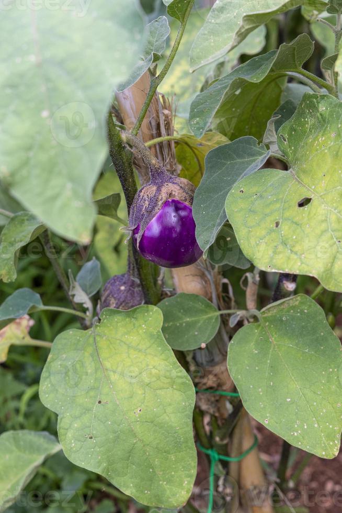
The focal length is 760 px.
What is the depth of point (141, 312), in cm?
64.5
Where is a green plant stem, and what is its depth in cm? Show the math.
Pixel: (129, 195)
Endpoints: (111, 113), (151, 303)
Apparent size = √((151 − 111)² + (303 − 113)²) = 194 px
Real size ≈ 15.8 cm
Depth = focal length × real size / apparent size = 760 × 15.8 / 194 = 61.9 cm
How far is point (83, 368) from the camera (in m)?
0.65
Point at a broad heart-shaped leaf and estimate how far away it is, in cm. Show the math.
Pixel: (124, 405)
Endpoints: (91, 329), (168, 508)
Apparent size = √((168 − 91)² + (508 − 329)²) = 195 px
Real size ≈ 15.9 cm
Depth = focal length × real size / apparent size = 760 × 15.9 / 195 = 62.0 cm
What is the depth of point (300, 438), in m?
0.61
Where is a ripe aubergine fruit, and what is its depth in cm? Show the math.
Pixel: (164, 220)
Endpoints: (157, 167), (172, 267)
Apparent size = √((172 − 157)² + (267 − 167)²) = 101 px
Real size ≈ 8.0 cm
Depth = focal length × real size / apparent size = 760 × 8.0 / 101 = 60.2 cm
